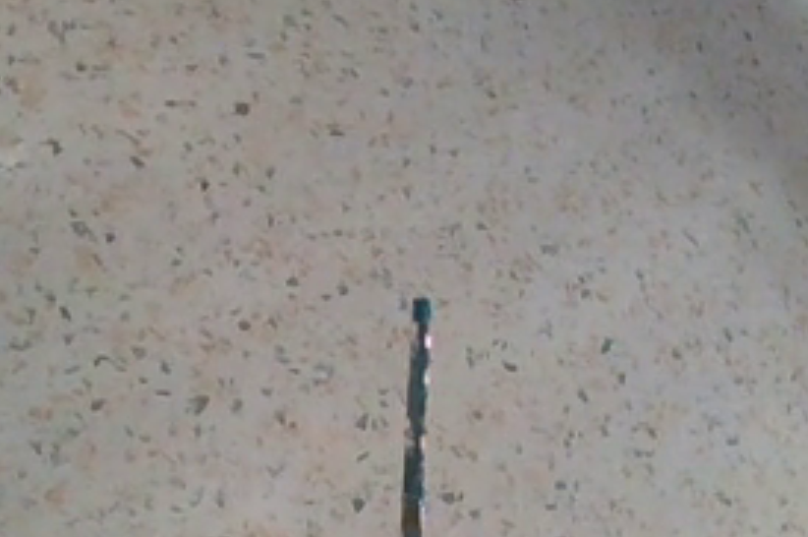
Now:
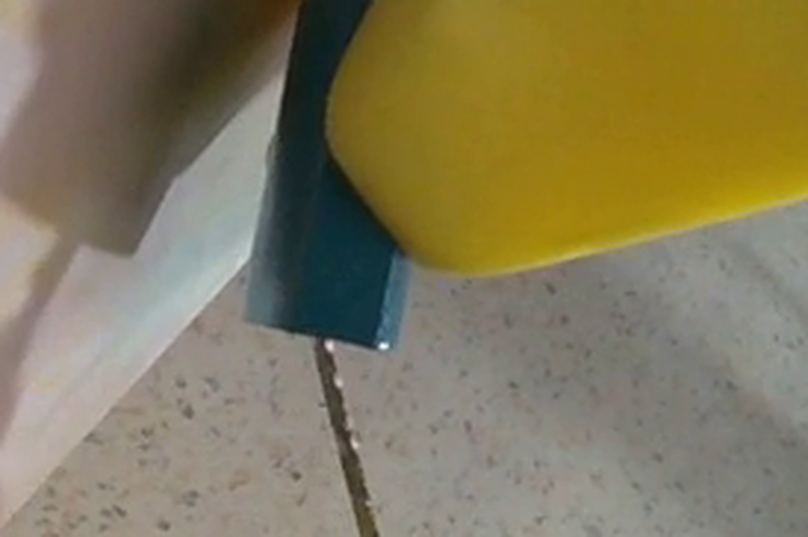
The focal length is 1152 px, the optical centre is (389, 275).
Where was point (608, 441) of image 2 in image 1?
[774, 162]
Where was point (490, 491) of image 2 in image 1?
[653, 159]
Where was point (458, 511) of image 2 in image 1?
[621, 163]
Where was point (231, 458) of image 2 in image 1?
[443, 66]
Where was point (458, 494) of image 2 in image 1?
[624, 152]
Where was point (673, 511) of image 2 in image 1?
out of view
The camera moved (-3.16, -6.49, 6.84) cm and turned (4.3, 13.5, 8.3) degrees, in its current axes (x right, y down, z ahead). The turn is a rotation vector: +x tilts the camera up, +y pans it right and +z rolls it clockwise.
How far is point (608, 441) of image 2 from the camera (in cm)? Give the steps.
In image 1: (774, 162)
Lens distortion: small
Corrected for the turn = (774, 162) rotated by (-4.3, -13.5, -8.3) degrees = (476, 220)
Disparity in y = 220 - 441 = -221 px
Pixels from centre = 220 - 275 = -55 px
Depth = (focal length * move down - pixels from centre * move ahead) / disparity = (1152 * (-6.49) - (-55) * 6.84) / (-221) = (-7476.48 - (-376.2)) / (-221) = -7100.28 / (-221) = 32.1 cm
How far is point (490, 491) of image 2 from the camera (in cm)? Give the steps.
In image 1: (653, 159)
Lens distortion: small
Corrected for the turn = (653, 159) rotated by (-4.3, -13.5, -8.3) degrees = (365, 231)
Disparity in y = 231 - 491 = -260 px
Pixels from centre = 231 - 275 = -44 px
Depth = (focal length * move down - pixels from centre * move ahead) / disparity = (1152 * (-6.49) - (-44) * 6.84) / (-260) = (-7476.48 - (-300.96)) / (-260) = -7175.52 / (-260) = 27.6 cm
